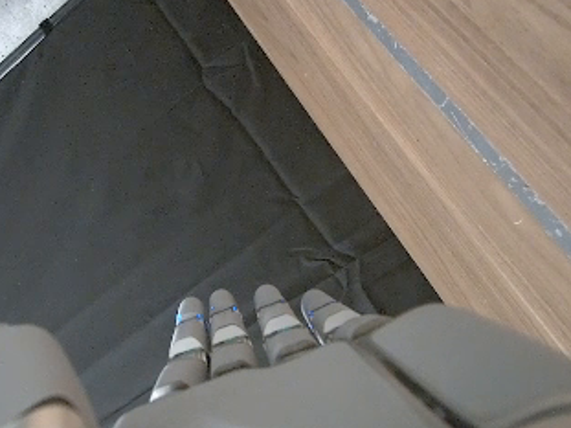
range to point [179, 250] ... 64 centimetres
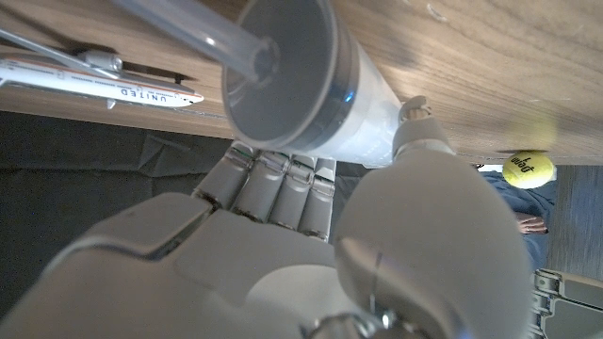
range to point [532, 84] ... 14 centimetres
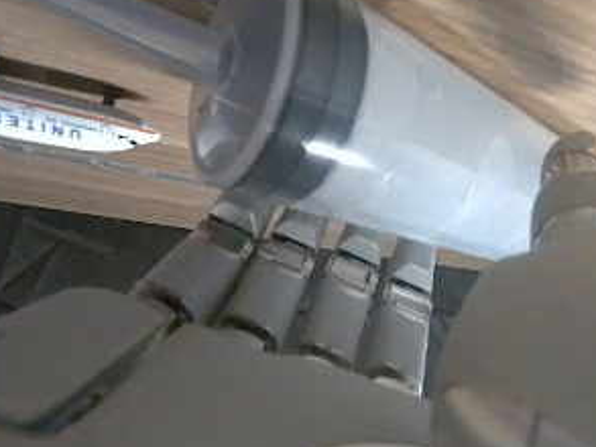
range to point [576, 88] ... 13 centimetres
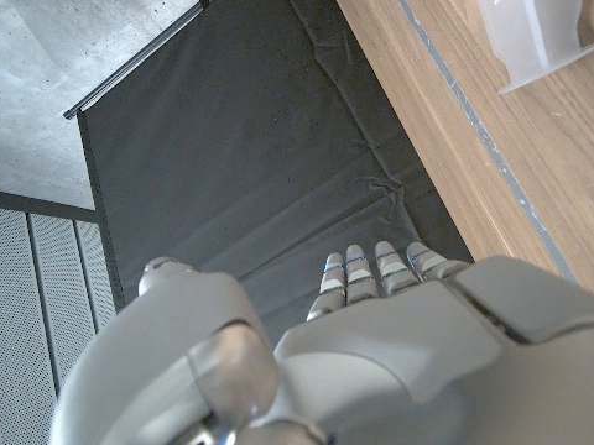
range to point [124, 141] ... 91 centimetres
